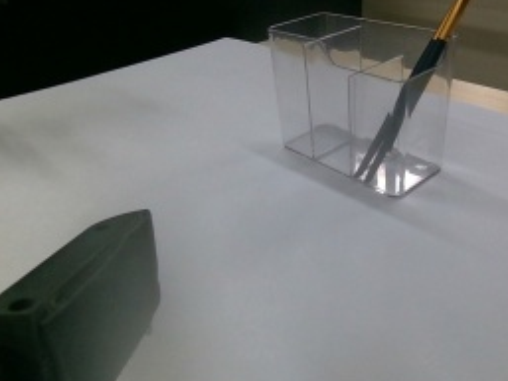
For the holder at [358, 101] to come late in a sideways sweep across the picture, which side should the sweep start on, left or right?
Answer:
left
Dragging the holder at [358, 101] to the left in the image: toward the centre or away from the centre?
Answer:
toward the centre
